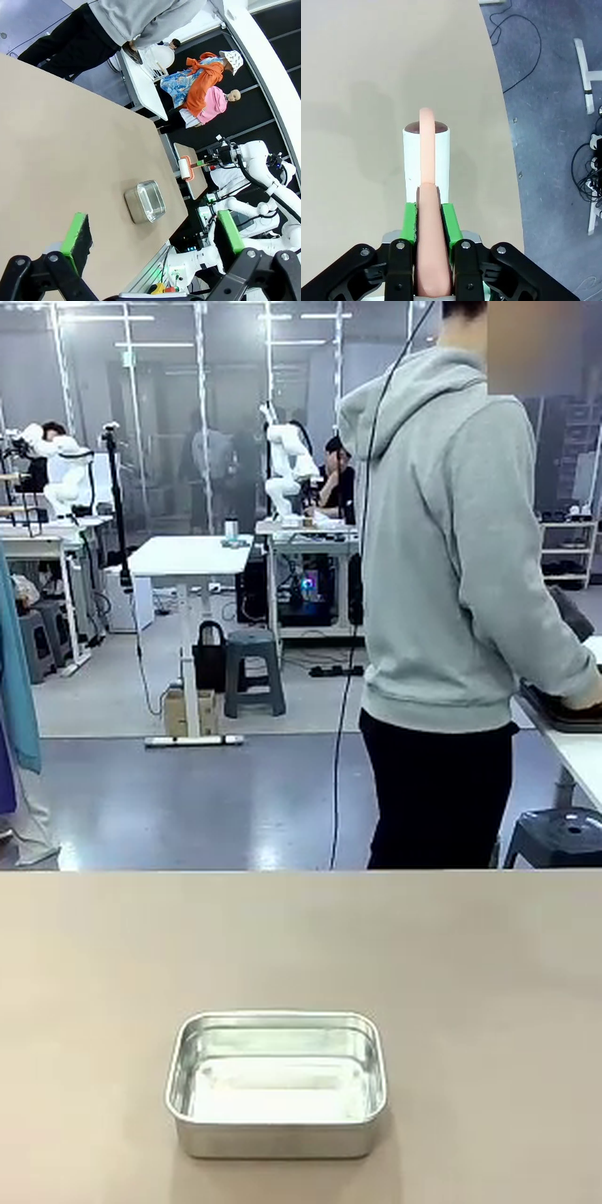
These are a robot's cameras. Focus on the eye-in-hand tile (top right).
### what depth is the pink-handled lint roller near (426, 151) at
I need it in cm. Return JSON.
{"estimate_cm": 16.4}

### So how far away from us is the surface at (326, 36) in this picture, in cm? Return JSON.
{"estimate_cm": 26.4}

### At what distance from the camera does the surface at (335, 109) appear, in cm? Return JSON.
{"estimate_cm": 29.2}

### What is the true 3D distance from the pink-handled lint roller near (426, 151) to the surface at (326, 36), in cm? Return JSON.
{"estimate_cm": 25.2}

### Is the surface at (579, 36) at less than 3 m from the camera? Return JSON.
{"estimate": true}

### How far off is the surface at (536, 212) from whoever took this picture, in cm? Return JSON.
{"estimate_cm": 133.9}

